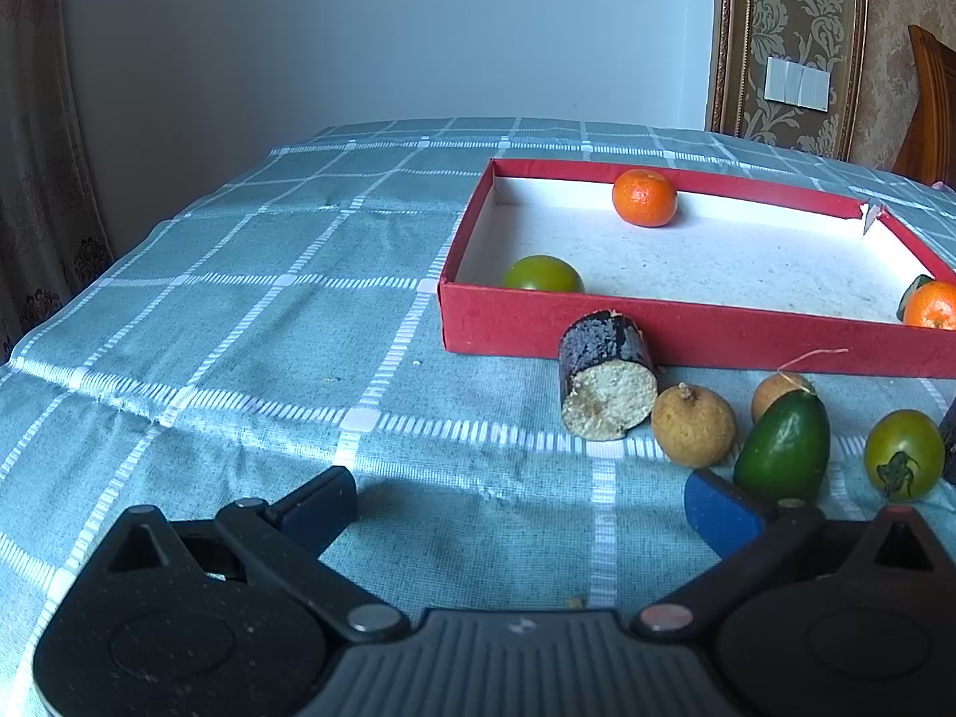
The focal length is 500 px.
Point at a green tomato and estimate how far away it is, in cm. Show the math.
Location: (537, 272)
Endpoints: (509, 270), (579, 275)
Size in pixels = √((579 − 509)² + (275 − 270)²) = 70 px
Actual size ≈ 3.0 cm
Distance = focal length × actual size / size in pixels = 500 × 3.0 / 70 = 21.4 cm
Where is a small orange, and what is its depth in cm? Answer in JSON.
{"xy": [645, 199], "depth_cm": 30.5}
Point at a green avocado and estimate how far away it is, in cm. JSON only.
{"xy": [782, 459], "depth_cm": 13.7}
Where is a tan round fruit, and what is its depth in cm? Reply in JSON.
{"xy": [693, 423], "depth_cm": 15.3}
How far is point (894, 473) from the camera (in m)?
0.134
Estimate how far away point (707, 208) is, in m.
0.342
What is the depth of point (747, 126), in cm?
82.3
